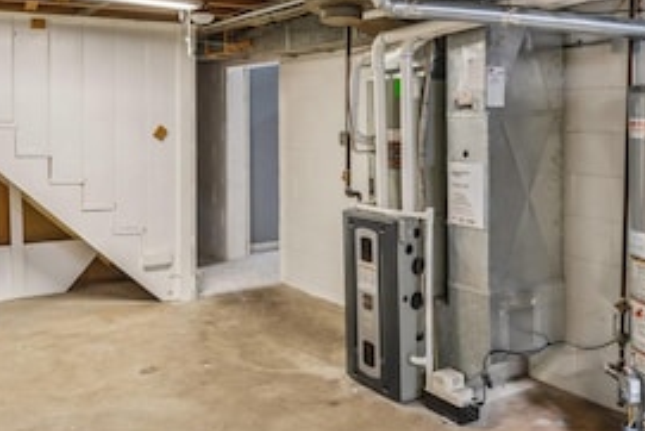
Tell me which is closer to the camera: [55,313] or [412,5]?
[412,5]

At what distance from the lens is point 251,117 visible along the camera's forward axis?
7130 mm

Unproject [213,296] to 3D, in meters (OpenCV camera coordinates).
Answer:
(-0.83, 0.59, 5.64)

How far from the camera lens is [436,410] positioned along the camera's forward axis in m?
3.45

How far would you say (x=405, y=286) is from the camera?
138 inches

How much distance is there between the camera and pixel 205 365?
4120 millimetres

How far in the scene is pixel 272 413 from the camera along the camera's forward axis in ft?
11.4

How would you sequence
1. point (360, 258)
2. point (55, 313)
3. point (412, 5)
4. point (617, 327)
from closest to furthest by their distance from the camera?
point (412, 5), point (617, 327), point (360, 258), point (55, 313)

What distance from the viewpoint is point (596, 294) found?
11.5 feet

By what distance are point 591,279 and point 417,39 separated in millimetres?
1419

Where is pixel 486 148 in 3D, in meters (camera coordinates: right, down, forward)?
(0.74, -0.31, 3.24)

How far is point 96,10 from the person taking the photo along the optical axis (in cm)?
485

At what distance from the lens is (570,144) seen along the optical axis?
11.6ft

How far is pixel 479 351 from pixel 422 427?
430 mm

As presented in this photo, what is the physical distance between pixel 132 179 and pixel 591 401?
3.41 meters

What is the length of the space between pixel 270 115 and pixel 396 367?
4295 mm

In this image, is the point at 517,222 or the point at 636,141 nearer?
the point at 636,141

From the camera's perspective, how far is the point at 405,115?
3.47m

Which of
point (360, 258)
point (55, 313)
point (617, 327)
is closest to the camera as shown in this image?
point (617, 327)

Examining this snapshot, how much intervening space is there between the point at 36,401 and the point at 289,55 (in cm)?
305

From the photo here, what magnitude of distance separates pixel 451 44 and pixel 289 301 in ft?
8.96

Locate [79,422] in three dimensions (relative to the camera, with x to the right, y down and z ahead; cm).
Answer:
(-109, 92, 339)

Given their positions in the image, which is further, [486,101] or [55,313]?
[55,313]
